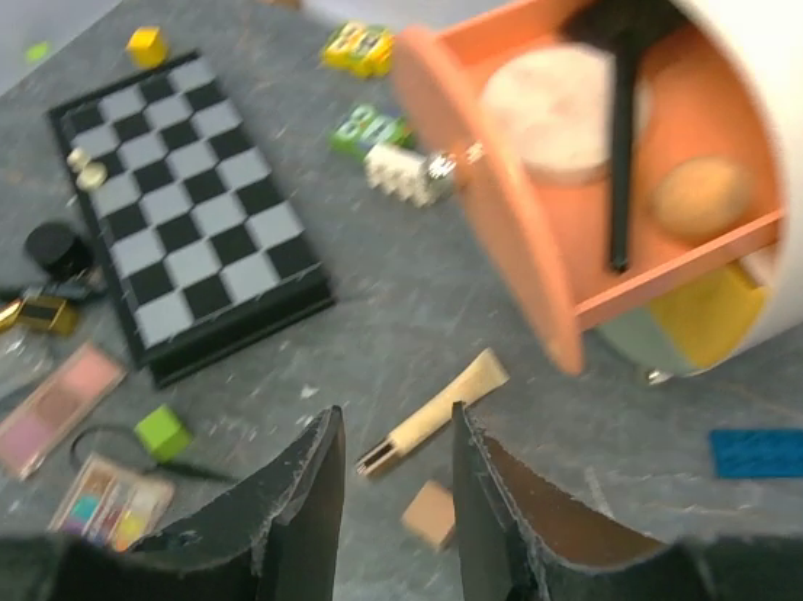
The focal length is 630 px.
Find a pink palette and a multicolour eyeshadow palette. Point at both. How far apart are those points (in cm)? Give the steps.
Pink palette: pixel (74, 388), depth ≈ 48.7 cm
Multicolour eyeshadow palette: pixel (113, 507), depth ≈ 44.1 cm
Difference in the image plane ≈ 9.6 cm
Depth difference = 48.7 - 44.1 = 4.6 cm
Distance = √(difference in the image plane² + depth difference²) = √(9.6² + 4.6²) = 10.6 cm
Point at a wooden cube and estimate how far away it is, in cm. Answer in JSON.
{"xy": [430, 511], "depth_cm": 39.8}
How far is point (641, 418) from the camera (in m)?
0.446
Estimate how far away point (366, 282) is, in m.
0.518
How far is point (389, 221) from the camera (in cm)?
54.6
